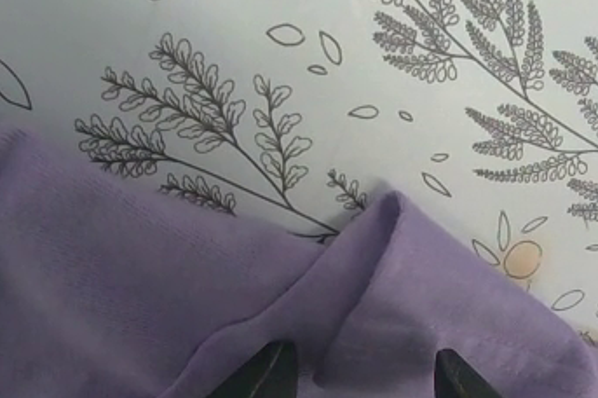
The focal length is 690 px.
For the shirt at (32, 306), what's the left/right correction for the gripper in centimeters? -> left 5.8
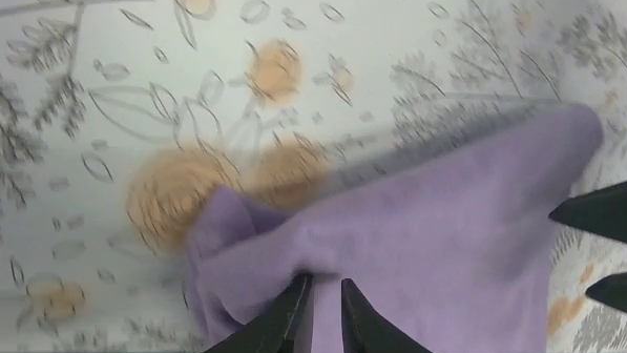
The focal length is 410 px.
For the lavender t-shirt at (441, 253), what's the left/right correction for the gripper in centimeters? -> right 5.8
